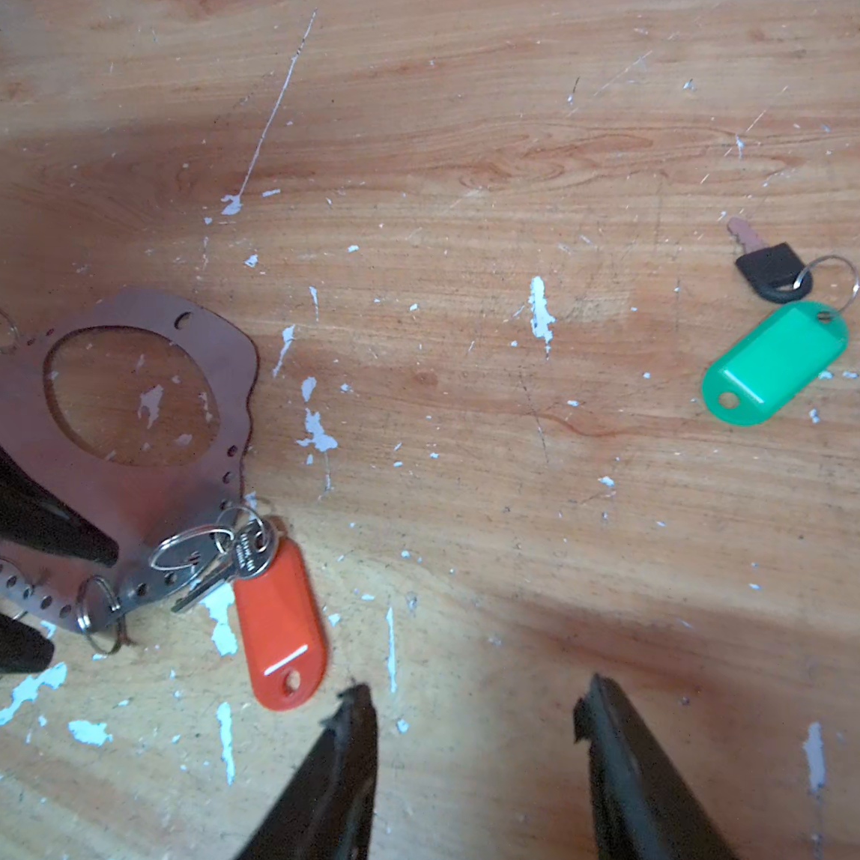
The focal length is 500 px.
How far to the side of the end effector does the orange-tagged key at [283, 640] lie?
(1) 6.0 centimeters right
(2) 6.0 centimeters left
2
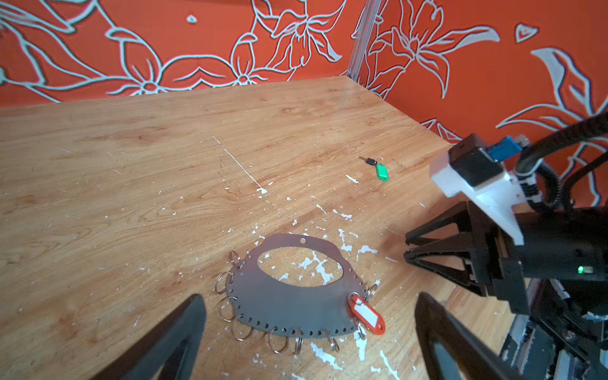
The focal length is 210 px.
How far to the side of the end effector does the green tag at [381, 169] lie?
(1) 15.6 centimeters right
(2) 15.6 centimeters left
1
